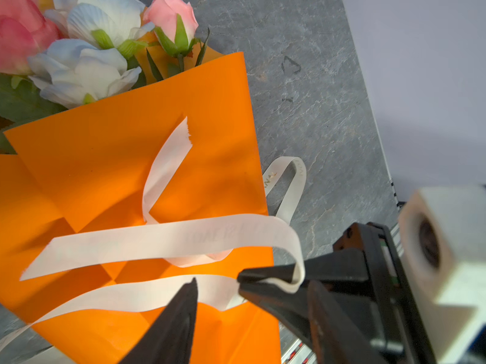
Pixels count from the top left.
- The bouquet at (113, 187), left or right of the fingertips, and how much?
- left 12.3 centimeters
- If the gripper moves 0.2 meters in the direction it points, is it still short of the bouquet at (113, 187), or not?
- no
